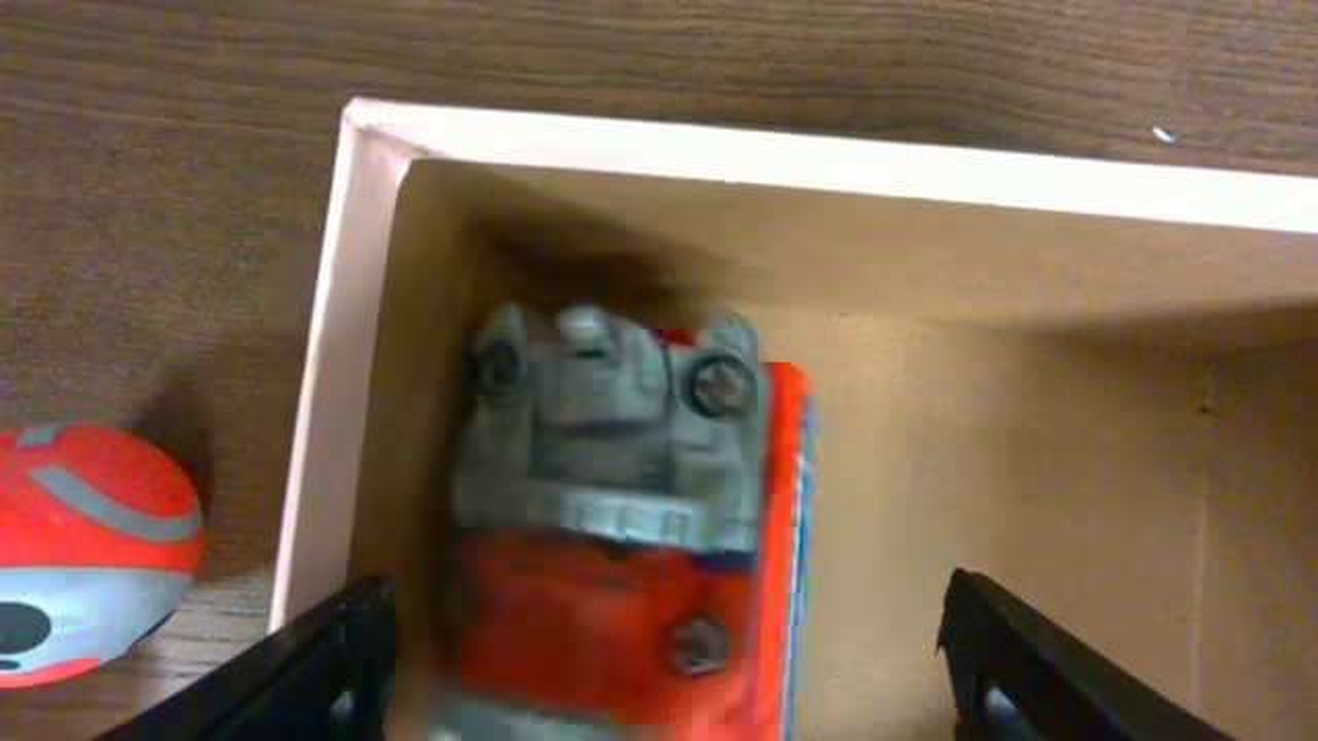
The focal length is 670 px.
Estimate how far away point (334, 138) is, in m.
0.201
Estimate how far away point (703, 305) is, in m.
0.180
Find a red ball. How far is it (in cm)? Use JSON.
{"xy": [85, 546], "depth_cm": 14.3}
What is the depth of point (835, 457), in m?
0.182
